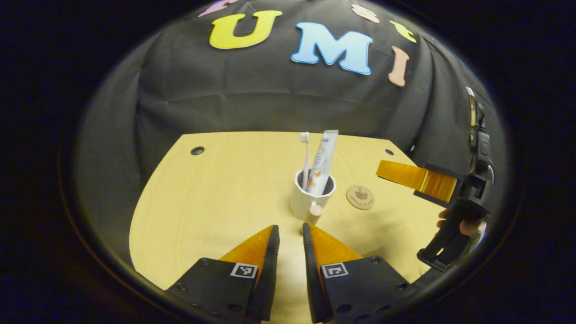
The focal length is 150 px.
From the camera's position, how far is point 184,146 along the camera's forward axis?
1.680 feet

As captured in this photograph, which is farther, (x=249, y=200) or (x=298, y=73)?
(x=298, y=73)

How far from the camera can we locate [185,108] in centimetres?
56.1

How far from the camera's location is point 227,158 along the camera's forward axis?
19.08 inches

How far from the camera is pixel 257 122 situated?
2.232 ft

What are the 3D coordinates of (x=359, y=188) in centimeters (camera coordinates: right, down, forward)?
(22.6, 8.6, 40.8)

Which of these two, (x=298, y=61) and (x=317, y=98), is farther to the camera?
(x=317, y=98)

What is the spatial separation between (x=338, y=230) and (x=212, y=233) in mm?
295

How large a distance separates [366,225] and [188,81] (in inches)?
38.15

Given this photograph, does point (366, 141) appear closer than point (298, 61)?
No

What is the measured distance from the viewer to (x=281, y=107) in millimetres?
641

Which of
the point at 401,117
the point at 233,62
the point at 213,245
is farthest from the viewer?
the point at 401,117

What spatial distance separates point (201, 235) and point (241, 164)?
0.286 meters

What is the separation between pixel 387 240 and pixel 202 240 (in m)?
0.456

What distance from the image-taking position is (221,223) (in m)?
0.286

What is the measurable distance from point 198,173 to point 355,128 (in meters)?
0.784

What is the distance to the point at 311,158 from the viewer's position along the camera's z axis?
21.74 inches

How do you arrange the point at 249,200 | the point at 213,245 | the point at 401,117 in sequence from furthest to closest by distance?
1. the point at 401,117
2. the point at 249,200
3. the point at 213,245

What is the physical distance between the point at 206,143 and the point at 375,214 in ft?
2.278

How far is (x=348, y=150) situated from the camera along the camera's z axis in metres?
0.593

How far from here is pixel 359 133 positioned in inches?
29.13

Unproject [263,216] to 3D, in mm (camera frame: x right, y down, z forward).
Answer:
(-58, 141, 320)

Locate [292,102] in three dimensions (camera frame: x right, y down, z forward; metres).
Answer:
(0.021, -0.337, 0.626)
